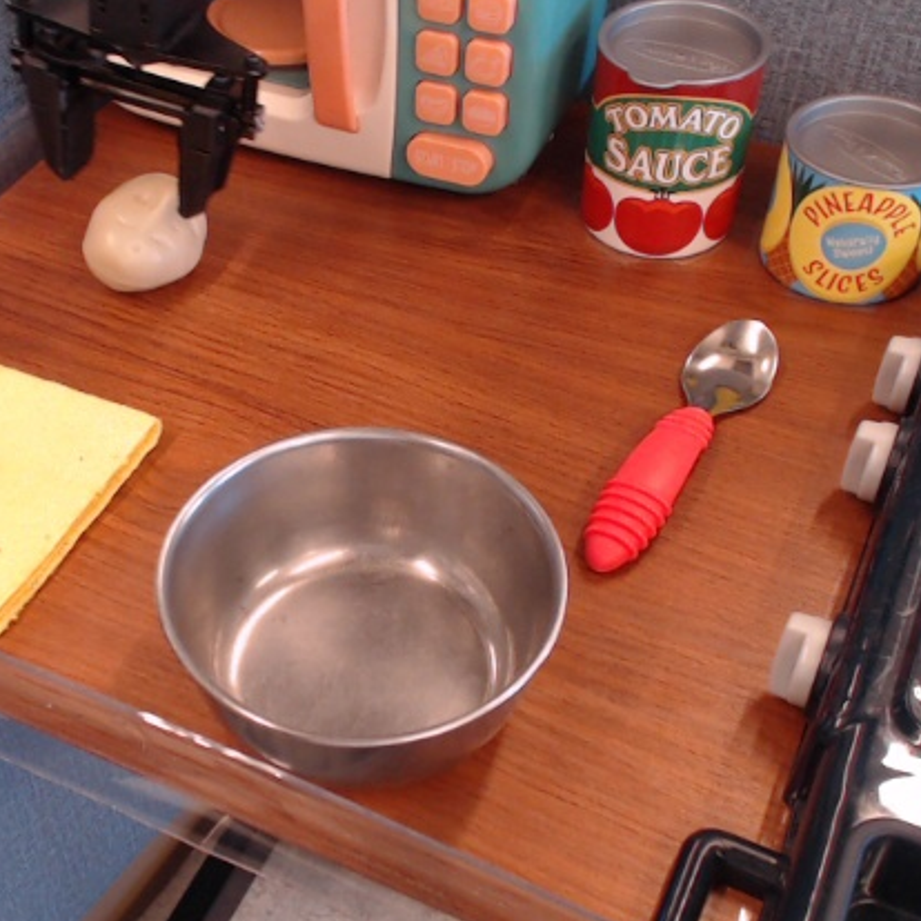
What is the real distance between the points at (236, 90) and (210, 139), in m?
0.022
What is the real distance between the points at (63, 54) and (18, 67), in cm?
2.0
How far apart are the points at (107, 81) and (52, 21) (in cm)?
2.9
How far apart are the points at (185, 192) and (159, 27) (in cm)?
6.4
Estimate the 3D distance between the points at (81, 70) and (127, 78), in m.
0.019
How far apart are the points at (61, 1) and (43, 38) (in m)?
0.016
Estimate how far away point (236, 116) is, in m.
0.505
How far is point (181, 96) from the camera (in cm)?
50.7
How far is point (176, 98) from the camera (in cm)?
50.8
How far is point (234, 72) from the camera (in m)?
0.491
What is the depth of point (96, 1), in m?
0.485
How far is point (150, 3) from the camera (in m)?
0.478
